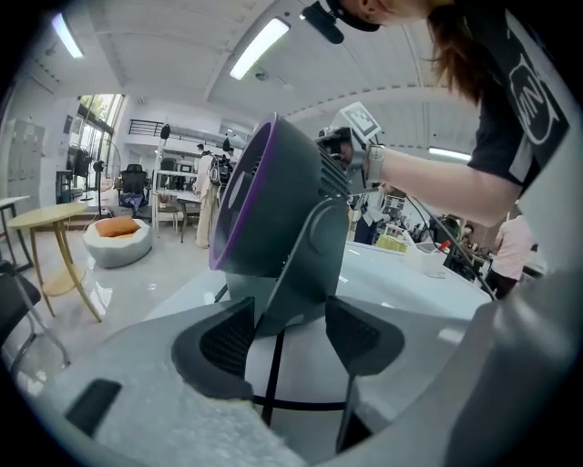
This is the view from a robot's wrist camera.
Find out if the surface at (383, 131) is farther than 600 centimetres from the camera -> No
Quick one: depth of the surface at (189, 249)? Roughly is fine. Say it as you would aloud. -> One hundred sixty-six centimetres
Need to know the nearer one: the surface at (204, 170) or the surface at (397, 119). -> The surface at (204, 170)
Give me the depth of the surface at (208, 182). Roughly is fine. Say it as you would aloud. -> One hundred fifty centimetres
